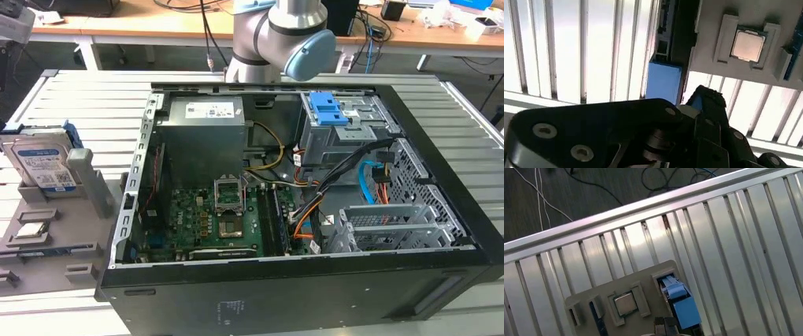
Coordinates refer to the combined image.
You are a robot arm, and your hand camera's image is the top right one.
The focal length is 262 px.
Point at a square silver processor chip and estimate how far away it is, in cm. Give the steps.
Location: (749, 45)
Edges: (734, 42), (762, 49)
Size in pixels = sqrt((762 - 734)**2 + (49 - 42)**2) = 29 px
Actual size ~ 3.3 cm
Depth = focal length * actual size / size in pixels = 262 * 3.3 / 29 = 29.8 cm
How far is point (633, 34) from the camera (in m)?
0.312
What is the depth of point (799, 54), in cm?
30.7
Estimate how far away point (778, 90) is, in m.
0.345
